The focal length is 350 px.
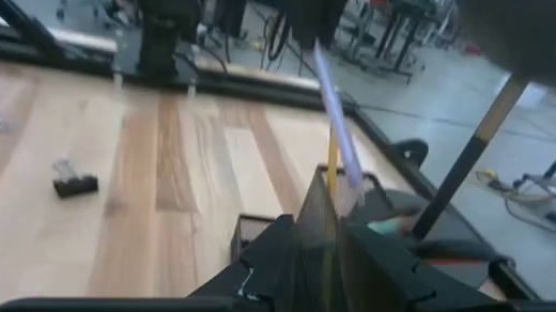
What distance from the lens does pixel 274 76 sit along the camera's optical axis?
73.4cm

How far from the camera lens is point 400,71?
4.991 metres

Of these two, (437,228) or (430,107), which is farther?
(430,107)

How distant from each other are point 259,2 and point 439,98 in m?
4.063

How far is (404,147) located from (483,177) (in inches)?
110.19

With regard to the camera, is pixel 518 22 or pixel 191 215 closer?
pixel 518 22

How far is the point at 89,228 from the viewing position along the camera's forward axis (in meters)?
0.290

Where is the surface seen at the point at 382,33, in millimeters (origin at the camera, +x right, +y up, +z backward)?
(1461, 1709, -4888)

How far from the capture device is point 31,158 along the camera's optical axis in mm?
339

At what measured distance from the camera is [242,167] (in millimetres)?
431

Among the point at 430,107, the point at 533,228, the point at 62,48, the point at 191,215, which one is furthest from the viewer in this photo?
the point at 430,107

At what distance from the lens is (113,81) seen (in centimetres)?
52.8

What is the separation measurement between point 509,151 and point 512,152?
4.6 cm

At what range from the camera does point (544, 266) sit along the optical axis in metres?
2.043

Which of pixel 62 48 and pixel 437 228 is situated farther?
pixel 62 48

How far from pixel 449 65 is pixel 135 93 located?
5654 mm

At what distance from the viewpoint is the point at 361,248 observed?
82 mm

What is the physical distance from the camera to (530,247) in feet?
7.168

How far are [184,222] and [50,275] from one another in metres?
0.111

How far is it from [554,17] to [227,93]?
46.5 cm

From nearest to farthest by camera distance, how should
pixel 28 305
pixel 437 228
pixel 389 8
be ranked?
pixel 28 305, pixel 437 228, pixel 389 8

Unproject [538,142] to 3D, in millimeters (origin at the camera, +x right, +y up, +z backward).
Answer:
(2907, 149, -3794)

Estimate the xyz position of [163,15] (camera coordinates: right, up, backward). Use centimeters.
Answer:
(-16.1, 19.7, -49.8)
